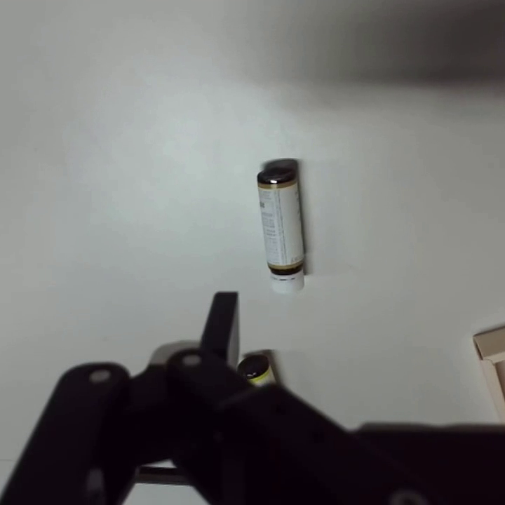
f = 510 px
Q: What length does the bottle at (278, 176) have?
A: around 8.9 cm
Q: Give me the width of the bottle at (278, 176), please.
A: around 2.4 cm
